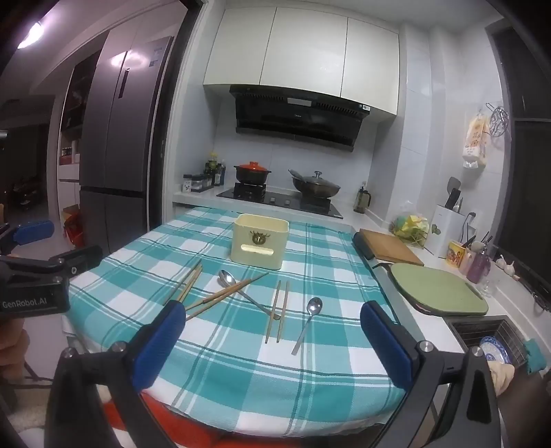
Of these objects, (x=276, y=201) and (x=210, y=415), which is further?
(x=276, y=201)

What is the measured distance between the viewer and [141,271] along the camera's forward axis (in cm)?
50.0

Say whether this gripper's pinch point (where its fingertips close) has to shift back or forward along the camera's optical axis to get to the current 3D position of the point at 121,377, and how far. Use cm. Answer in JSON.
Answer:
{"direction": "back", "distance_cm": 8.0}

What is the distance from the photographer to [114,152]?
3.378 feet

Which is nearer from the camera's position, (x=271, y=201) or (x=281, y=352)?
(x=281, y=352)

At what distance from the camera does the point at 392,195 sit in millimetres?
1054

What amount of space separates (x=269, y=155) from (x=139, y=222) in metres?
1.057

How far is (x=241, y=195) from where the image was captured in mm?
1284

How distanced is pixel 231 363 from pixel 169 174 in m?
1.064

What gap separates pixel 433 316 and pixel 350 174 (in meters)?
1.331

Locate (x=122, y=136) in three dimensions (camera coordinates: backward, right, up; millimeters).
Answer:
(-986, -952, 650)

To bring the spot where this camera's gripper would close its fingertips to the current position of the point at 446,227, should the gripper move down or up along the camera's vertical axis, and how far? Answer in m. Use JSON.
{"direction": "up", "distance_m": 0.090}

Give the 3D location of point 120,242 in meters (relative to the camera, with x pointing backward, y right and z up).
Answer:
(-1.245, -1.090, -0.028)

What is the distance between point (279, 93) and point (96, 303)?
1.321m

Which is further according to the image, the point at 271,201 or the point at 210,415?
the point at 271,201

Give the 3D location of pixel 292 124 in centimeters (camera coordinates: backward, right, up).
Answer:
(-130.8, 14.0, 78.9)

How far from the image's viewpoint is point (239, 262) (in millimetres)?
641

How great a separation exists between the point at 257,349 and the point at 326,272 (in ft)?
1.269

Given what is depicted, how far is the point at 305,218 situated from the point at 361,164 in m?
0.791

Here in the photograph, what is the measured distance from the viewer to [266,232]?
1.961ft

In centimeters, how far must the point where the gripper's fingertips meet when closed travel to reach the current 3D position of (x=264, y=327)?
31.7

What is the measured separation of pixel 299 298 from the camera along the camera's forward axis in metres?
0.525

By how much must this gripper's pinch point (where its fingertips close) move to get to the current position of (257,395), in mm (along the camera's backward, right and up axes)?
(-135, -24, -208)

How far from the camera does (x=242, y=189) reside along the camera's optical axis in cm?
132.6

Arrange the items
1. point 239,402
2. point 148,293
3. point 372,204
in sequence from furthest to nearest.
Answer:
point 372,204
point 148,293
point 239,402

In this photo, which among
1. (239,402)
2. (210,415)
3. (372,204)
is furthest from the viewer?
(372,204)

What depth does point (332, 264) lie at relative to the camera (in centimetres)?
73.3
